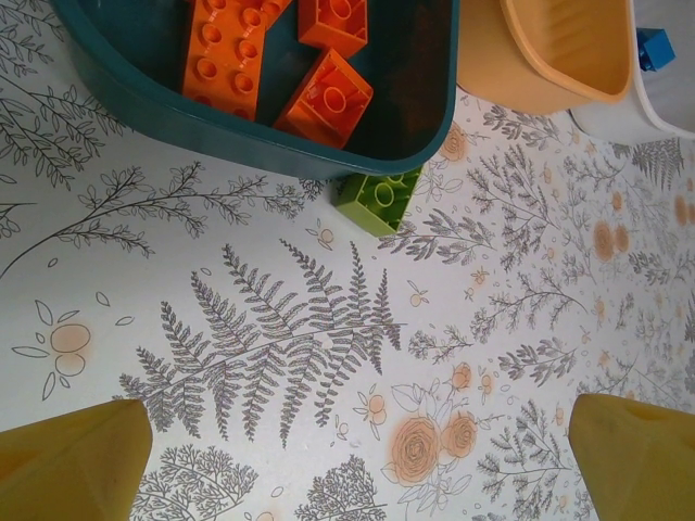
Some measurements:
(1) Is the teal bin near (x=128, y=43) on the left or right of the gripper as seen in the photo?
Solution: Left
(2) Compute the distance between the fingertips and the orange brick near (x=324, y=111). Give it in cm.
Solution: 15.8 centimetres
(3) How do I reposition the tool tip sideways and up or down so it's aimed at the white bin near (x=628, y=118)? Give it in cm.
Solution: Right: 23.2 centimetres; up: 2.6 centimetres
(4) Along the tool's pointing axis, how far past the tip is the teal bin near (x=128, y=43)? Give it in cm.
Solution: 13.1 centimetres
(5) vertical offset, wrist-cam image, gripper line to the teal bin near (x=128, y=43)
Give it in cm.
Solution: Up: 7.7 centimetres
